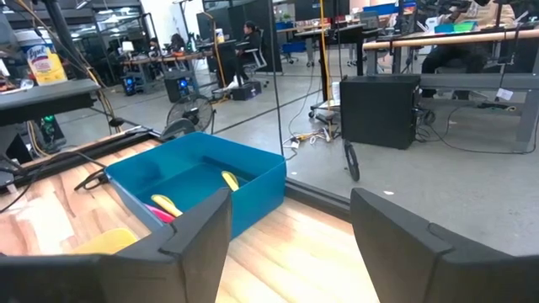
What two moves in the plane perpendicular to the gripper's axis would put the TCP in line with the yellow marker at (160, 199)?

Left 17.9 cm / down 16.2 cm

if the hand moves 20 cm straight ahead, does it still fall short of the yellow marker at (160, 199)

Yes

